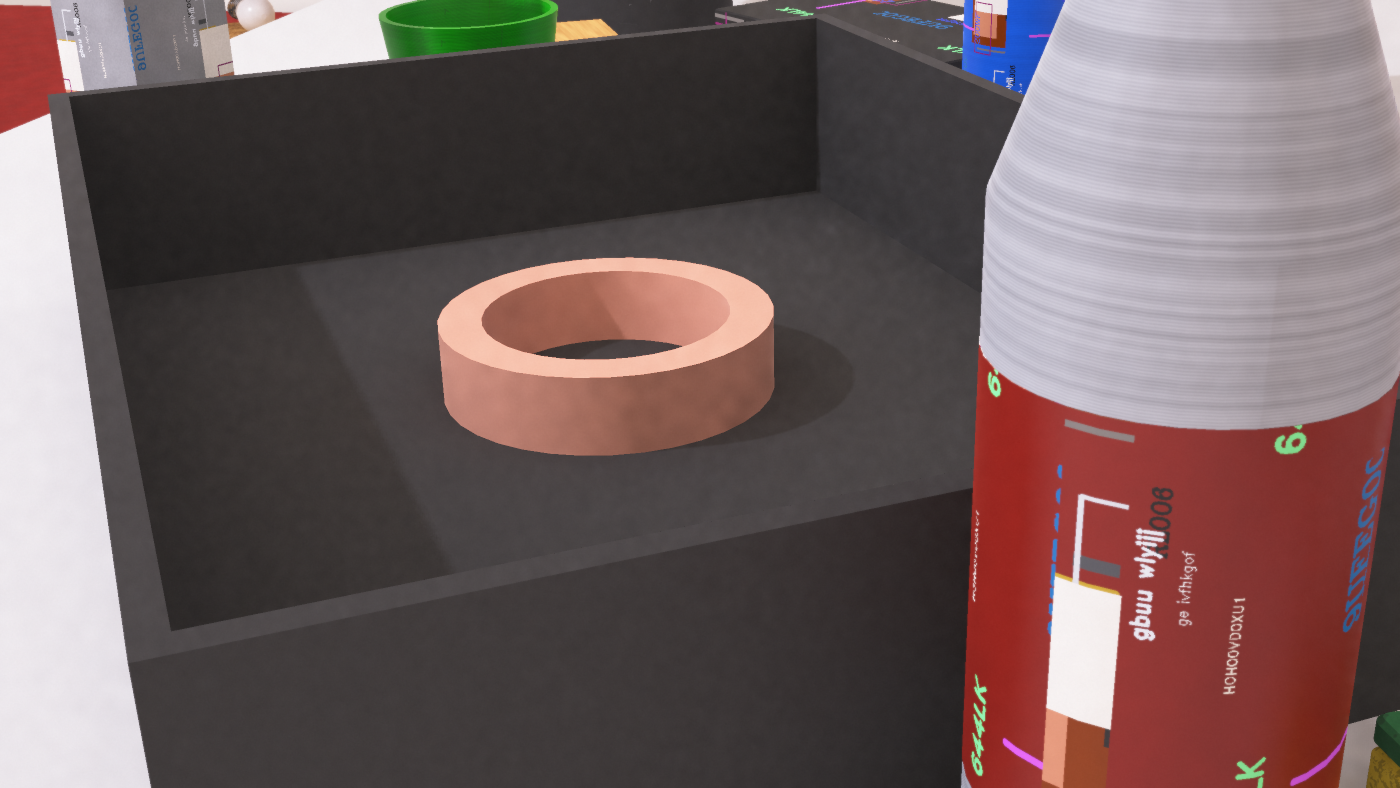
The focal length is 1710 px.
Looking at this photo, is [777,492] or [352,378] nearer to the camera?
[777,492]

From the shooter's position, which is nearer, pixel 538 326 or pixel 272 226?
pixel 538 326

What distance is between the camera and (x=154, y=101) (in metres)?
0.607

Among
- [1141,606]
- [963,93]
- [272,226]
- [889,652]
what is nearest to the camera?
[1141,606]

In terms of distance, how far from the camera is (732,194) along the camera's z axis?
70.2cm

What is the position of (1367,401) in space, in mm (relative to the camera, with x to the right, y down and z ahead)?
(91, 1, 232)

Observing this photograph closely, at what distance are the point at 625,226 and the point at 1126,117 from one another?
46.5 centimetres

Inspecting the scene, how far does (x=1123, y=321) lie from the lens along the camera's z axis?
0.225 m

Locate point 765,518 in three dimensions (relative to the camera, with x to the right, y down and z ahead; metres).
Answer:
(0.011, 0.021, 0.293)

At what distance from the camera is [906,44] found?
812 mm

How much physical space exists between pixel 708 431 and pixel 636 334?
0.082 m

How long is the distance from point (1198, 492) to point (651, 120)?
471 mm

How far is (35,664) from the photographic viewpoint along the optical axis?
397 mm

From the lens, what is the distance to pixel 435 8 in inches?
29.43

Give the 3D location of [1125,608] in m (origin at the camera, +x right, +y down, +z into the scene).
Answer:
(0.060, 0.030, 0.240)

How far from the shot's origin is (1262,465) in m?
0.229

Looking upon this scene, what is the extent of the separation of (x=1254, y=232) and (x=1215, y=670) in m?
0.064

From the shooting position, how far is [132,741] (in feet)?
1.204

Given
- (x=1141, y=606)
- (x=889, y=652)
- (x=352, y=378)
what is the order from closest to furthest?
(x=1141, y=606), (x=889, y=652), (x=352, y=378)

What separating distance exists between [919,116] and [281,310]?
238 mm

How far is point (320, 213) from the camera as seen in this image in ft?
2.110

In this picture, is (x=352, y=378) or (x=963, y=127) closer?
(x=352, y=378)

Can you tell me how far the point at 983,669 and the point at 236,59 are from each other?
83.1 centimetres
